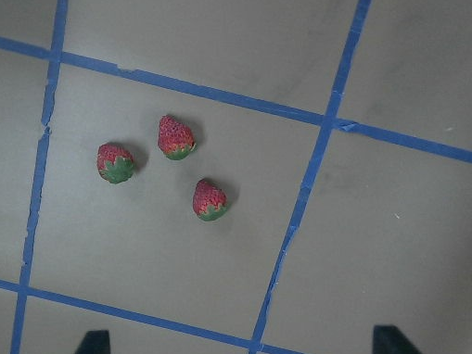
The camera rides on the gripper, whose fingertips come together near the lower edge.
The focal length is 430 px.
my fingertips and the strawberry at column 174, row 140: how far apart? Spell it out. twenty-two centimetres
